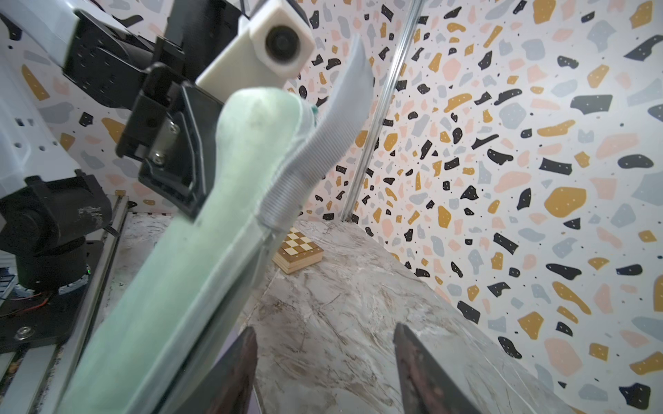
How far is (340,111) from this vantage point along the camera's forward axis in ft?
0.29

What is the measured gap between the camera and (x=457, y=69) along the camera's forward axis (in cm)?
67.5

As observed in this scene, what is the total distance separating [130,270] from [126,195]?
29.4 centimetres

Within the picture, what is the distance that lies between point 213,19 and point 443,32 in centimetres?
77.6

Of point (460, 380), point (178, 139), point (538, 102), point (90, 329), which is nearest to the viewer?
point (178, 139)

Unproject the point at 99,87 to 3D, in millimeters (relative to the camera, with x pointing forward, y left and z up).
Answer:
(204, 200, 97)

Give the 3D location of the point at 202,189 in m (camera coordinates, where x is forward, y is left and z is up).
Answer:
(0.103, 0.055, 0.007)

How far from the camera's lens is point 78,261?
0.33 meters

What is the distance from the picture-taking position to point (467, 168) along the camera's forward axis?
63.8 cm

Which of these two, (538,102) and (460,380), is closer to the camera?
(460,380)

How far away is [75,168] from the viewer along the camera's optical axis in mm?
288

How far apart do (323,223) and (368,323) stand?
41.8 centimetres

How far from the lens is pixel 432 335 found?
1.606 ft

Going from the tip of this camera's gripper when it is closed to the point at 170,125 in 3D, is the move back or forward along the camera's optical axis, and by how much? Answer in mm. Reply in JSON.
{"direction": "forward", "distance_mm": 43}

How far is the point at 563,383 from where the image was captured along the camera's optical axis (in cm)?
46.6

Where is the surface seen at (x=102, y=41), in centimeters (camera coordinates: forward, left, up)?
(19.5, 19.0, 12.9)

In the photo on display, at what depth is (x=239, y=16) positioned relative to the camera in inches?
7.67

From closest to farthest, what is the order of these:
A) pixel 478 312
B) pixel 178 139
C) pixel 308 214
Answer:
pixel 178 139, pixel 478 312, pixel 308 214

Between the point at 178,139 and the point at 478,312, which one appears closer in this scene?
the point at 178,139

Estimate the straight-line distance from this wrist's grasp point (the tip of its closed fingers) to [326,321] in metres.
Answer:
0.37

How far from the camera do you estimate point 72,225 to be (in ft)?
0.92

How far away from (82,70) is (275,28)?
0.629 ft

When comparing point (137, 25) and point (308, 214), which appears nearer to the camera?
point (137, 25)

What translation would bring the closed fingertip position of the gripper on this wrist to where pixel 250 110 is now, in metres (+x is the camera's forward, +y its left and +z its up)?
(0.000, 0.032, 0.087)

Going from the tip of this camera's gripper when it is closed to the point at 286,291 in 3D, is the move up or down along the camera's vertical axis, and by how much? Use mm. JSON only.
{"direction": "down", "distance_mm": 111}

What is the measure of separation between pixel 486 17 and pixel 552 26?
16.2 centimetres

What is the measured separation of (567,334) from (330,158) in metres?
0.66
